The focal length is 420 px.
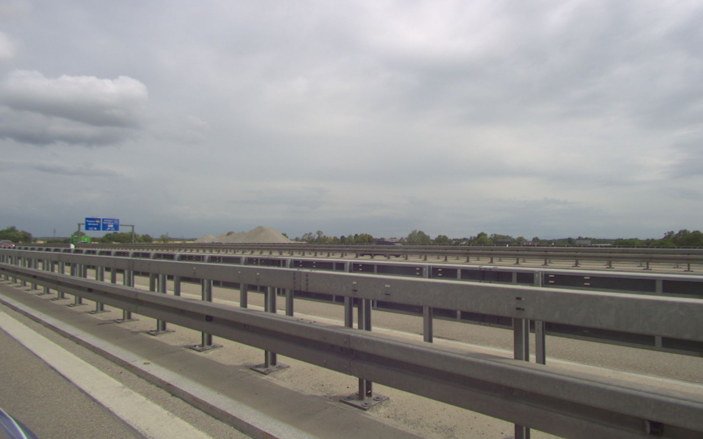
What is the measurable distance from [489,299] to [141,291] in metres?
9.66

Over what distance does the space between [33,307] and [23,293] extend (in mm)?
3490

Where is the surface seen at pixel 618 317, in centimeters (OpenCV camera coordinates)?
(504, 180, 780)

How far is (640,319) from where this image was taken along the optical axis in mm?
7525

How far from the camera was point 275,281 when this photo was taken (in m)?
15.4

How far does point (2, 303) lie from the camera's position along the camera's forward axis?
32.2 feet

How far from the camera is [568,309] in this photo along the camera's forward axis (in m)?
8.72

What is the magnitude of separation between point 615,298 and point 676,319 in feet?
23.8

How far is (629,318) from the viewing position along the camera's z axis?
7.67 meters

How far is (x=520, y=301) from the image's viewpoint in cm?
987

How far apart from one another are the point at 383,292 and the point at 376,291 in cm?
25

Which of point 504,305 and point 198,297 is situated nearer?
point 504,305

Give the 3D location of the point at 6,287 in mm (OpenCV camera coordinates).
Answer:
(-10544, 2056, 13010)

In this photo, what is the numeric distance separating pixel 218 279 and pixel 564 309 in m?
12.6

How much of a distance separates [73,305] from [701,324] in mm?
12059

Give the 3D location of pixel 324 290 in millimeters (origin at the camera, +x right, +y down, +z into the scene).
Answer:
(-811, 2089, 12607)

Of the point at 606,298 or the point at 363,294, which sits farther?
the point at 363,294

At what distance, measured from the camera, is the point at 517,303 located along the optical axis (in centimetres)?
941

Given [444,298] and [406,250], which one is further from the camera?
[406,250]

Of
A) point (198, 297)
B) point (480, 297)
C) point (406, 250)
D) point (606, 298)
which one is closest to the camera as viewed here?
point (606, 298)

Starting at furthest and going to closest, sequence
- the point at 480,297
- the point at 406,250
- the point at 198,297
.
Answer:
1. the point at 406,250
2. the point at 198,297
3. the point at 480,297

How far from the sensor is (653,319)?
7464 millimetres

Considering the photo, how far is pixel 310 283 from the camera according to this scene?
14692mm
